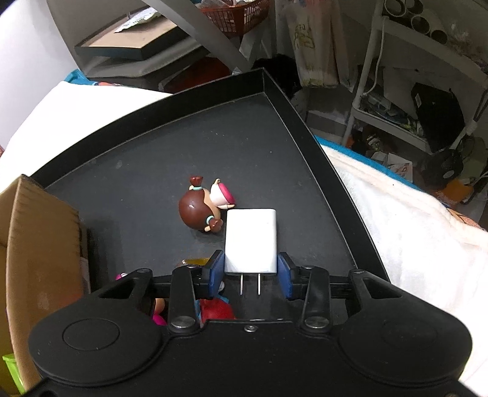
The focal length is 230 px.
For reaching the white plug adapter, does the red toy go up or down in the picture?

up

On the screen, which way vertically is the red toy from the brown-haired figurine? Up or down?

down

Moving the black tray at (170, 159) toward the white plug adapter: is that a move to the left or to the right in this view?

right

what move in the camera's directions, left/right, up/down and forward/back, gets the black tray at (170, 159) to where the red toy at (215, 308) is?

5.9 cm right / 10.4 cm down / 9.4 cm back

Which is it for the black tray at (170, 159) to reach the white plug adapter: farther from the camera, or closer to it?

closer

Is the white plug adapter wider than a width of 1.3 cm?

yes

